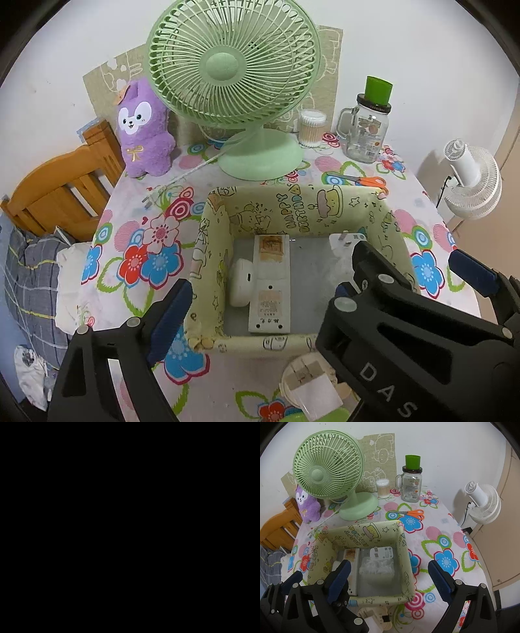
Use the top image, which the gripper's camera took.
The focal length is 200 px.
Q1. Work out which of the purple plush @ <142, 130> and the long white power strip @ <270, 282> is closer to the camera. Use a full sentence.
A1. Of the purple plush @ <142, 130> and the long white power strip @ <270, 282>, the shallower in depth is the long white power strip.

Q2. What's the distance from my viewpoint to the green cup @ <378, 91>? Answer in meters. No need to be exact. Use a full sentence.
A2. The distance between the lens and the green cup @ <378, 91> is 0.25m.

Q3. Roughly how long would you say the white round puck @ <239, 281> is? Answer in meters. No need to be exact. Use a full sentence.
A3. The overall length of the white round puck @ <239, 281> works out to 0.05m.

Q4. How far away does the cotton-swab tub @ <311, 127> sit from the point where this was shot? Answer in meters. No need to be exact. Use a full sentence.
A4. The camera's distance to the cotton-swab tub @ <311, 127> comes out to 0.38m.

